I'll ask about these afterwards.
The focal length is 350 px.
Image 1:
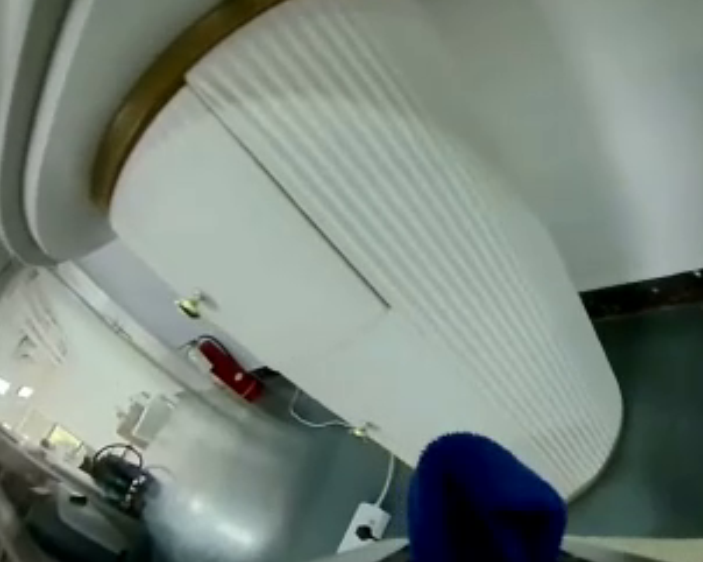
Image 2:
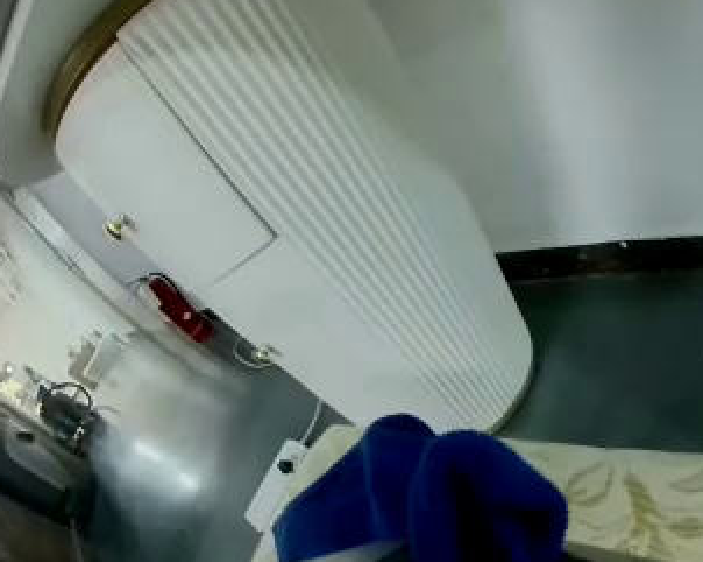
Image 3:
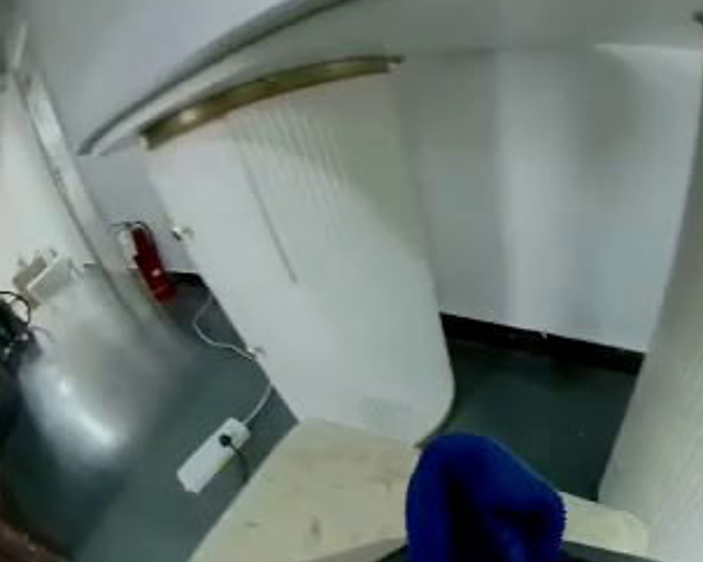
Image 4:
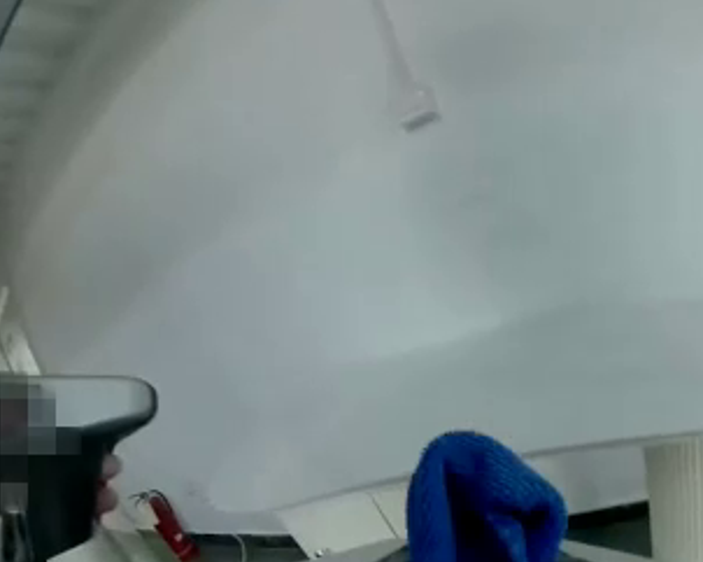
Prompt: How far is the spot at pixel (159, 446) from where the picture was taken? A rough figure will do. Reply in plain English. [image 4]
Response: Around 1706 mm.

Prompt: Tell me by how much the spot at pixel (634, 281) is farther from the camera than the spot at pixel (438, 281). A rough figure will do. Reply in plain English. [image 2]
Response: Depth difference is 160 mm.

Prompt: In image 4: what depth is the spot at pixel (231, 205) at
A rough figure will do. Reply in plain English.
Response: 1164 mm or so.

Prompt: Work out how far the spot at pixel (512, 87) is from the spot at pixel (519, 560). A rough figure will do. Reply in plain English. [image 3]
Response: About 740 mm apart.

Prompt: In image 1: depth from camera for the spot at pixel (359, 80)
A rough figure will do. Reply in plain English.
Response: I'd estimate 248 mm.

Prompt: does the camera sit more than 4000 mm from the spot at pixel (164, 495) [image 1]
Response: No

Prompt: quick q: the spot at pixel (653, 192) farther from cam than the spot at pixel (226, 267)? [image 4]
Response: No

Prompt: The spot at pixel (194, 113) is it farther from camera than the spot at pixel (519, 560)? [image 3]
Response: Yes

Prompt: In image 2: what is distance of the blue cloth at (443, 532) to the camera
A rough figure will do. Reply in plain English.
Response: It's about 69 mm away.

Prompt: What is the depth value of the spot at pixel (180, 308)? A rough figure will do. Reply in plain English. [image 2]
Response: The depth is 2068 mm.

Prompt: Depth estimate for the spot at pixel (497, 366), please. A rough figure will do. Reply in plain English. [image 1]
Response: Around 323 mm.

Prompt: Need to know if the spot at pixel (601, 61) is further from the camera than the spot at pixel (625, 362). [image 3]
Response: No

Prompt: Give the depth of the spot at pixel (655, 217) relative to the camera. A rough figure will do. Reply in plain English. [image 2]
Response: Looks like 511 mm.

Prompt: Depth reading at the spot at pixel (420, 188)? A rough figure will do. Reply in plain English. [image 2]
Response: Somewhere near 404 mm.

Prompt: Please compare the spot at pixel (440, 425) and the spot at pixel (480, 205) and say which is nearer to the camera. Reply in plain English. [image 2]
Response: It's the spot at pixel (440, 425).

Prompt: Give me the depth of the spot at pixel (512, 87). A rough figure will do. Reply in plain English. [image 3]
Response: Its depth is about 599 mm.

